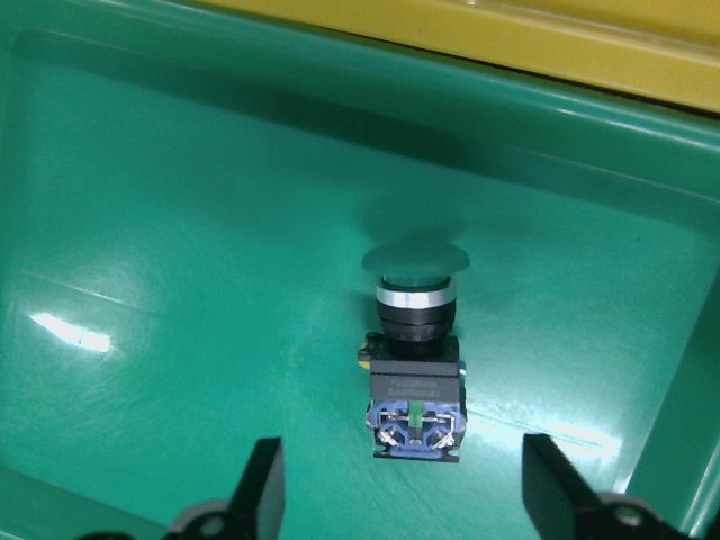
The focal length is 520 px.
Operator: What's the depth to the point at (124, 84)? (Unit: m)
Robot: Around 0.211 metres.
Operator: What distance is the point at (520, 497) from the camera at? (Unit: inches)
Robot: Around 8.7 inches.
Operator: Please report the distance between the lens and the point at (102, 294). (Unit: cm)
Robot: Around 23.1 centimetres.
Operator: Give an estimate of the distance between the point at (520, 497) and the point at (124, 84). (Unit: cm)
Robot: Around 23.7 centimetres.
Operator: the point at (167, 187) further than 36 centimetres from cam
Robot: No.
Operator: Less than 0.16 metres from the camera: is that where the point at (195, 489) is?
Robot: No.
